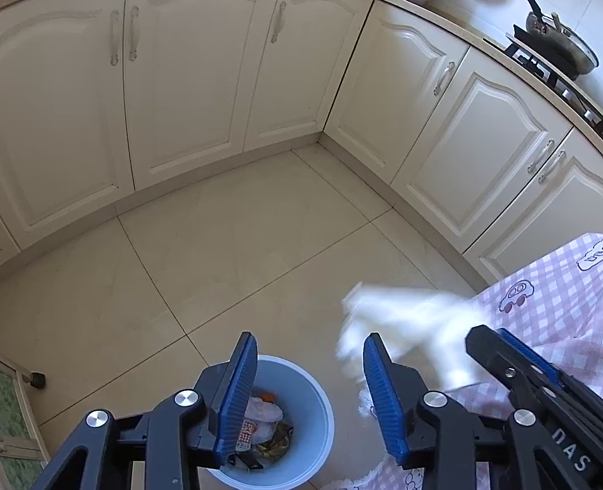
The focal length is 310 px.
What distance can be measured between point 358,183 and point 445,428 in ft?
4.245

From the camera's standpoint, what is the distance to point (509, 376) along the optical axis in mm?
105

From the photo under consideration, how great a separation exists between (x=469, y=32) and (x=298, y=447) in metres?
1.209

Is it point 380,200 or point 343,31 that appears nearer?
point 343,31

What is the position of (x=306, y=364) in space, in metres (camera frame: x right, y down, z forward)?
(0.013, 0.312, 0.771)

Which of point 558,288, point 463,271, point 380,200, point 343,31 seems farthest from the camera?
point 380,200

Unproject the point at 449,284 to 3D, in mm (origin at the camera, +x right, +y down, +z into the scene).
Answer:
(564, 144, 1085)

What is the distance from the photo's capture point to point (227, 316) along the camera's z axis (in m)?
0.798

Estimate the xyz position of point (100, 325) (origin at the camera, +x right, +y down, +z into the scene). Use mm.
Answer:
(-535, 204, 674)

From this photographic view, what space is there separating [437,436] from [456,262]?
120.1 centimetres

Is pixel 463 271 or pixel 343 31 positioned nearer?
pixel 343 31

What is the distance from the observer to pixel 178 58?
25.06 inches

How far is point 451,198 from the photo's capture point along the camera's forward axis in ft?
3.365

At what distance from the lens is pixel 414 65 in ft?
2.934

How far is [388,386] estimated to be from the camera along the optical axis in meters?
0.084

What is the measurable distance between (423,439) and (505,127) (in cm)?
101.2

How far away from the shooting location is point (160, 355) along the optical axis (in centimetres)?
68.2

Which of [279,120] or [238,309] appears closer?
[238,309]

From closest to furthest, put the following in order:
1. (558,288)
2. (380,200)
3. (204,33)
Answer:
1. (558,288)
2. (204,33)
3. (380,200)

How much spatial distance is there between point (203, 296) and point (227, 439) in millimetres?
791

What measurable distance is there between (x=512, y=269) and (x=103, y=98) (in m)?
1.356

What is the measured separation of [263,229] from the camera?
1009 mm

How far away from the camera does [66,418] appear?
1.647ft
